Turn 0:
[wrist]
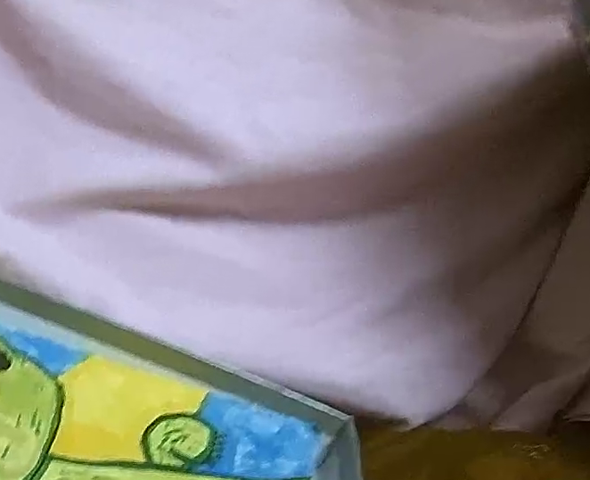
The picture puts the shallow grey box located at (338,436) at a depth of 13.2 inches.
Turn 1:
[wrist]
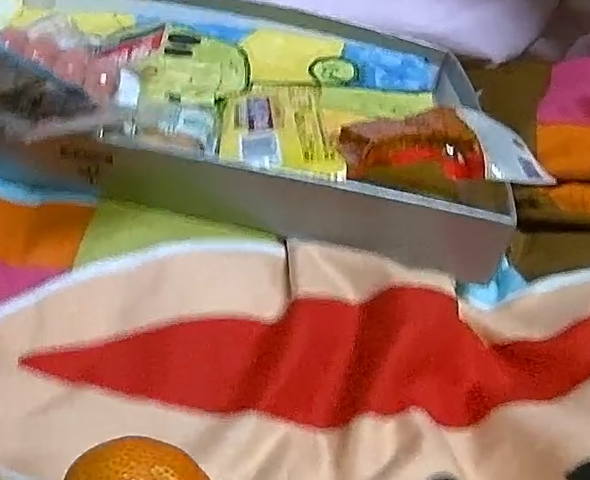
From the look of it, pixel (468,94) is 16.0 inches from the camera.
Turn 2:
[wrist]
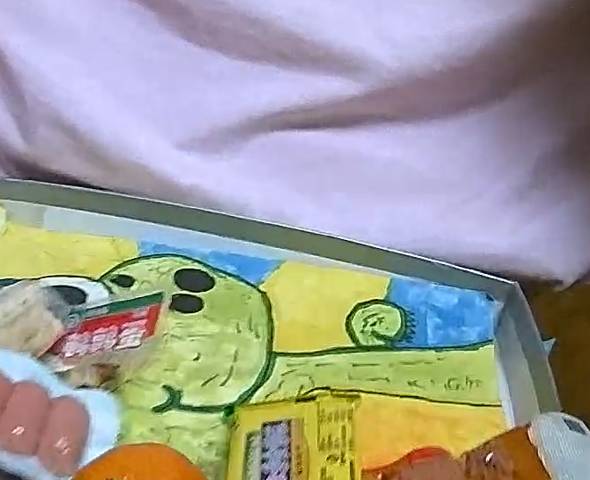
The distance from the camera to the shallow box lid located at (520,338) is 13.8 inches.
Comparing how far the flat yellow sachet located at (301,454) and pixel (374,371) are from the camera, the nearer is the flat yellow sachet located at (301,454).
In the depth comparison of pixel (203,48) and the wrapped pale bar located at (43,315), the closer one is the wrapped pale bar located at (43,315).
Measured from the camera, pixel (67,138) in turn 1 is 10.3 inches away.
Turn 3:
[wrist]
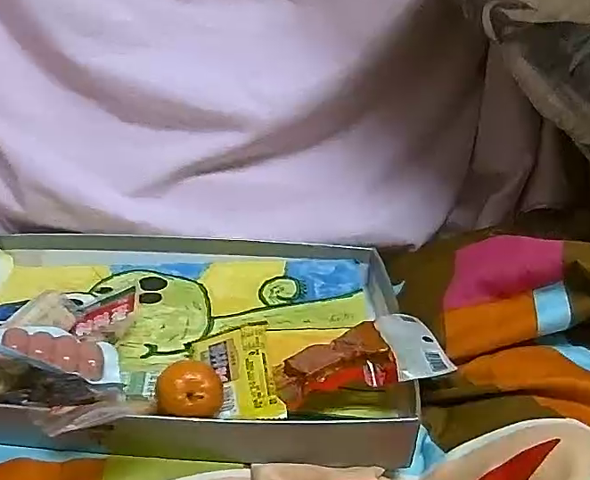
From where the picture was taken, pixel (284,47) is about 24.3 inches away.
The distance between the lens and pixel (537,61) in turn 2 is 17.1 inches.
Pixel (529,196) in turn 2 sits 16.9 inches from the camera.
